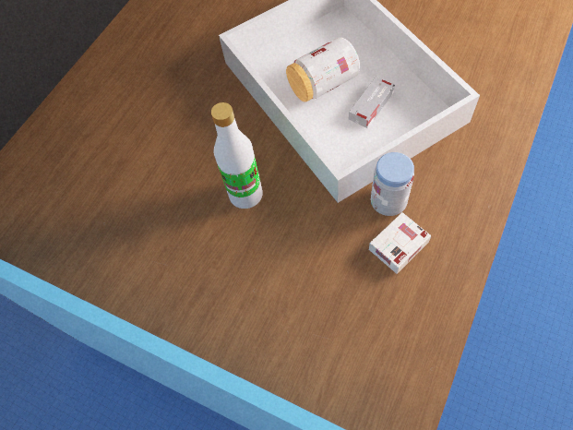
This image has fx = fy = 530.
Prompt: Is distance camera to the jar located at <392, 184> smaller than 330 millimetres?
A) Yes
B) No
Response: B

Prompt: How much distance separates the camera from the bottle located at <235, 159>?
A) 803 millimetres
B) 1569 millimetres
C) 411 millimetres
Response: A

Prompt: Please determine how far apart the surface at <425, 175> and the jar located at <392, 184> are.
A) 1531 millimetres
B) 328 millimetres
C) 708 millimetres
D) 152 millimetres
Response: D

